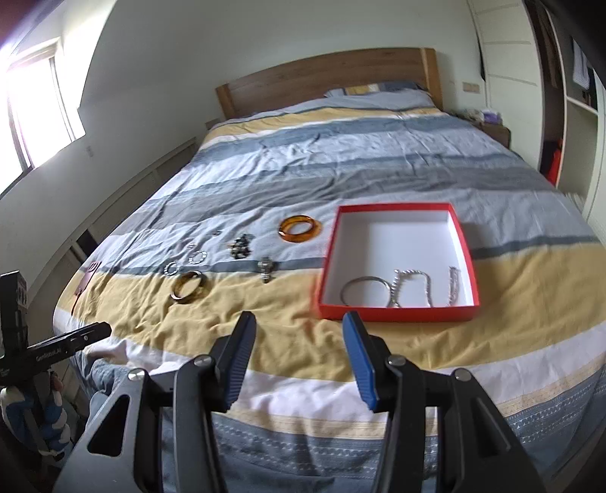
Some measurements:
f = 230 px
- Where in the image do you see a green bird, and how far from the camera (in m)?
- Not found
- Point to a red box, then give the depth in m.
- <396, 314>, 0.25 m
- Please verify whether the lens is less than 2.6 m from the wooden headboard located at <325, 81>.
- Yep
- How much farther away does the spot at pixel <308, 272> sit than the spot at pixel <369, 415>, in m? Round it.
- About 0.18 m
